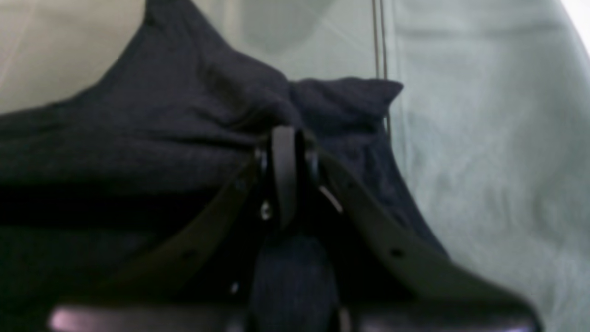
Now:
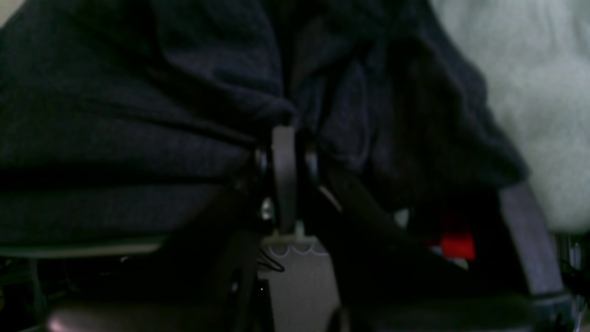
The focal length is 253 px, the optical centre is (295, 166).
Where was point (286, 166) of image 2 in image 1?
moved
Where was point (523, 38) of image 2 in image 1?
[473, 222]
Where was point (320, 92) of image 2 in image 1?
[321, 266]
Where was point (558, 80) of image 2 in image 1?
[502, 259]
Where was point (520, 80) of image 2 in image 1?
[473, 257]
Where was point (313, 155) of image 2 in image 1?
on the gripper
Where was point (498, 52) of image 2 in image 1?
[455, 232]
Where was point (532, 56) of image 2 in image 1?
[481, 237]
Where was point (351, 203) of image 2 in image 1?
on the gripper
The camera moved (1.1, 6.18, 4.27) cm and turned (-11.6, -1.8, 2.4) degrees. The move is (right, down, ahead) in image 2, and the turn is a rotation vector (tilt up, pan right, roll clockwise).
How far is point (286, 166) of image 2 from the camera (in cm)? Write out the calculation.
In image 1: it moved, so can't triangulate
Depth ≈ 9.9 cm
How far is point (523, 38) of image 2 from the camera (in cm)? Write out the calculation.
In image 1: (473, 222)
Lens distortion: small
With the camera's turn undone = (473, 222) rotated by (11.6, 1.8, -2.4) degrees = (482, 163)
Shift in y = 163 − 38 = 125 px
Pixels from centre = 163 − 166 = -3 px
Depth = (focal length × move down − pixels from centre × move ahead) / shift = (253 × 6.18 − (-3) × 4.27) / 125 = (1563.54 − (-12.81)) / 125 = 1576.35 / 125 = 12.6 cm
